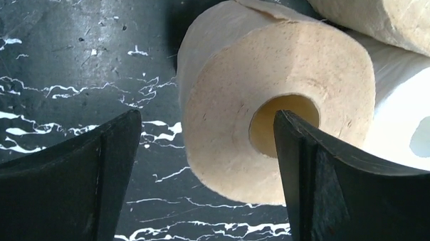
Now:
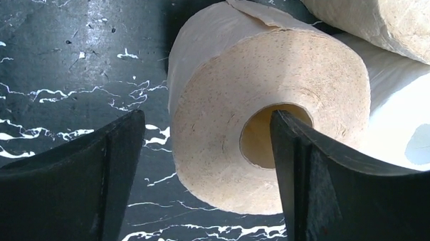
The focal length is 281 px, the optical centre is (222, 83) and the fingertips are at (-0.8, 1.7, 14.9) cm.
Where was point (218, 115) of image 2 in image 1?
[228, 105]
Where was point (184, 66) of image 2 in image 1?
[195, 58]
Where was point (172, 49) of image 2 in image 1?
[182, 45]
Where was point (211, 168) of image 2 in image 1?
[221, 157]
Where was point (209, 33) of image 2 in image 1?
[219, 27]
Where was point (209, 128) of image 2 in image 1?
[220, 117]
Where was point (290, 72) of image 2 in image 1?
[298, 63]
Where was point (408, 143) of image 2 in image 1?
[413, 136]
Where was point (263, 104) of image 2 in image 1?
[272, 94]
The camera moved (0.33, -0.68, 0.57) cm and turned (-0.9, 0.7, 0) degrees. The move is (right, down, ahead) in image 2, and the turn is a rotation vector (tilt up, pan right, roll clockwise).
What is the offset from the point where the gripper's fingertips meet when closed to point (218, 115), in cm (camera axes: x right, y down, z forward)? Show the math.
In image 1: (228, 105)
Lens distortion: small
With the camera's turn undone = (228, 105) rotated by (0.9, -0.7, 0) degrees = (225, 101)
Disparity in y = 101 − 115 = -14 px
Pixels from centre = 101 − 83 = 18 px
Depth = (focal length × move down − pixels from centre × move ahead) / disparity = (281 × (-0.68) − 18 × 0.57) / (-14) = (-191.08 − 10.26) / (-14) = -201.34 / (-14) = 14.4 cm
Right of the camera = (x − centre x) × depth / focal length = (218 − 222) × 14.4 / 281 = -0.2 cm
Down from the camera = (y − centre y) × depth / focal length = (115 − 83) × 14.4 / 281 = 1.6 cm
From the fingertips = (right, down, depth) − fingertips = (-0.2, 1.6, 14.4) − (-0.8, 1.7, 14.9) = (0.6, -0.1, -0.5) cm
Between the fingers? yes
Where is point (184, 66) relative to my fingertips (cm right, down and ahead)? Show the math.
In image 1: (195, 58)
Lens distortion: small, but the shift is too small to rely on once the turn is undone
Depth ≈ 14.5 cm
Right of the camera = (x − centre x) × depth / focal length = (184 − 222) × 14.5 / 281 = -2.0 cm
Down from the camera = (y − centre y) × depth / focal length = (66 − 83) × 14.5 / 281 = -0.9 cm
From the fingertips = (right, down, depth) − fingertips = (-2.0, -0.9, 14.5) − (-0.8, 1.7, 14.9) = (-1.2, -2.6, -0.4) cm
Between the fingers? no
